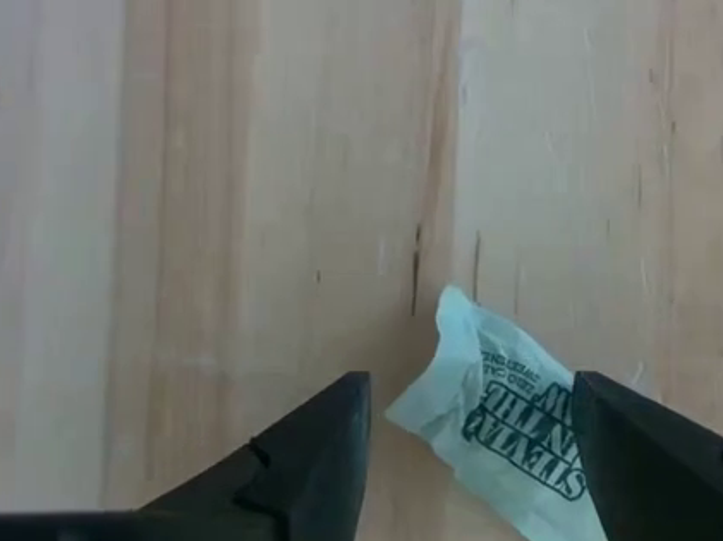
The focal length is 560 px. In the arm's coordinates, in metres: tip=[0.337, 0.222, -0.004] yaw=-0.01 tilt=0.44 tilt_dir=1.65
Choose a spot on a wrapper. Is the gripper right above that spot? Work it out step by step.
Wrapper: at (512, 437)
Where the gripper would land: (485, 402)
Error right in the image ≈ 0.005 m
Error up in the image ≈ -0.007 m
Image right, in the arm's axes = (cos(yaw), sin(yaw)) = (cos(-0.01), sin(-0.01)) = (1.000, -0.010)
Image up, in the arm's axes = (-sin(yaw), cos(yaw)) = (0.010, 1.000)
Move = error right × image right + error up × image up = 0.005 × (1.000, -0.010) + (-0.007) × (0.010, 1.000) = (0.005, -0.007) m
Goal = tip + move = (0.337, 0.222) + (0.005, -0.007) = (0.342, 0.215) m
Length of the move = √(0.005² + (-0.007)²) = 0.009 m
Lined up (within 0.02 m)? 0.009 < 0.02, so yes
